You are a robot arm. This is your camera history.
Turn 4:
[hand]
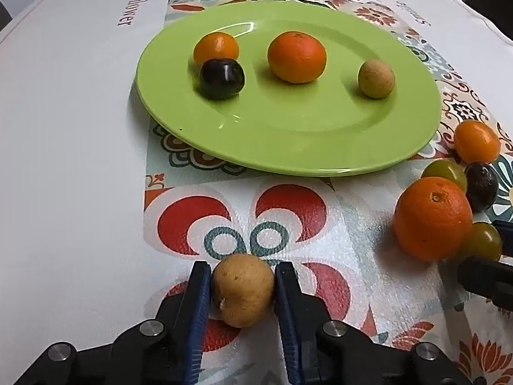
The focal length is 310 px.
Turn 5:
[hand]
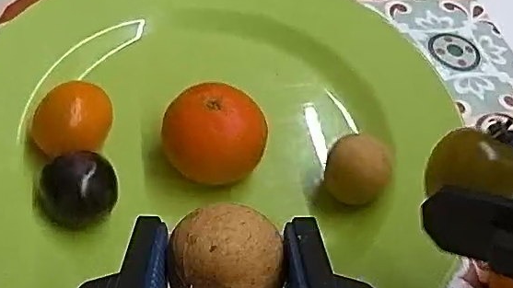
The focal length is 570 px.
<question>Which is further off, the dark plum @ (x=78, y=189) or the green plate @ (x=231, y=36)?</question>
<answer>The green plate.</answer>
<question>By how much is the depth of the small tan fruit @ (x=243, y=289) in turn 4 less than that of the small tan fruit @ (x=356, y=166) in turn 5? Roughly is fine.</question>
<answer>10 centimetres.</answer>
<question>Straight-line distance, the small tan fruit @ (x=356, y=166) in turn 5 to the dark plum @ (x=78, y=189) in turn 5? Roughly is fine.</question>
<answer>10 centimetres.</answer>
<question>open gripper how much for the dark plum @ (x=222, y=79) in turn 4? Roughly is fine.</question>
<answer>3 centimetres.</answer>
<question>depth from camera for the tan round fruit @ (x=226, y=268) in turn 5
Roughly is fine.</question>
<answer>10 centimetres.</answer>
